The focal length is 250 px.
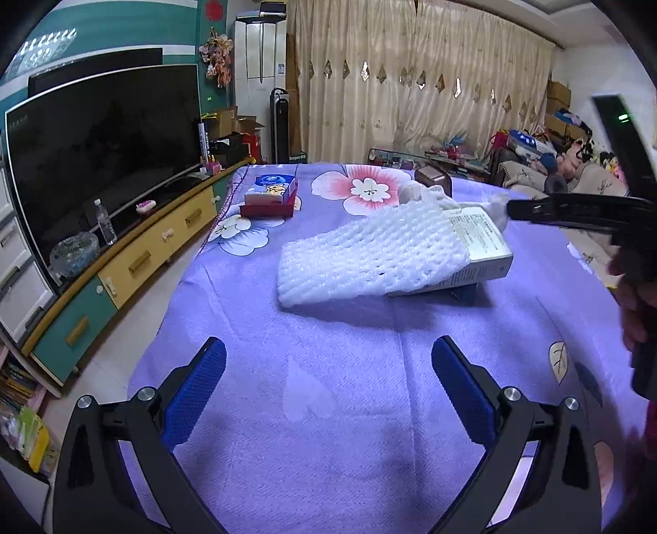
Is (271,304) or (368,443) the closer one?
(368,443)

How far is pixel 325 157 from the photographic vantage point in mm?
2705

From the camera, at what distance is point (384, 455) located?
0.112m

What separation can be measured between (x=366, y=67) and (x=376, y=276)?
111.82 inches

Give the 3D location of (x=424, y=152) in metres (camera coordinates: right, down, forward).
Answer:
(1.044, -1.250, 2.423)

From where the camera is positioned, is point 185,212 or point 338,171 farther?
point 185,212

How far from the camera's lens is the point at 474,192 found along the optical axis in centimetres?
40.0

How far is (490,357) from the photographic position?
6.29 inches

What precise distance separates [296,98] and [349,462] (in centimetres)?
295.2

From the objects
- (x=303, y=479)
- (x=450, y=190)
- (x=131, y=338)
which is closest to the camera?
(x=303, y=479)

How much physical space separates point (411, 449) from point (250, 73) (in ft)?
8.801

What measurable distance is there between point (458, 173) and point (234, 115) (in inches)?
85.24

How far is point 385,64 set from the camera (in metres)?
1.998

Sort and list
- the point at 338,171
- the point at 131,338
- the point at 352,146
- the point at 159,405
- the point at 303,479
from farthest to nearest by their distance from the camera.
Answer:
the point at 352,146
the point at 131,338
the point at 338,171
the point at 303,479
the point at 159,405

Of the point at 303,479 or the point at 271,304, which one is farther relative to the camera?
the point at 271,304

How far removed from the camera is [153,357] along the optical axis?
149 mm

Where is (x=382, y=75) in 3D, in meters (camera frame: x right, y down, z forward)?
(0.577, -2.039, 2.091)

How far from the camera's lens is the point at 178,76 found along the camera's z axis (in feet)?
3.754

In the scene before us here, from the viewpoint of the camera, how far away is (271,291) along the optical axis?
21.3 centimetres

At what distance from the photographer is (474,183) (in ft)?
1.366

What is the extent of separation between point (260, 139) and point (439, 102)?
1928 millimetres

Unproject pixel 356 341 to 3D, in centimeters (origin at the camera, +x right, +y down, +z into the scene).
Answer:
(2.0, 5.4, 17.6)

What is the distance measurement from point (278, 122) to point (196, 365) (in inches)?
94.96
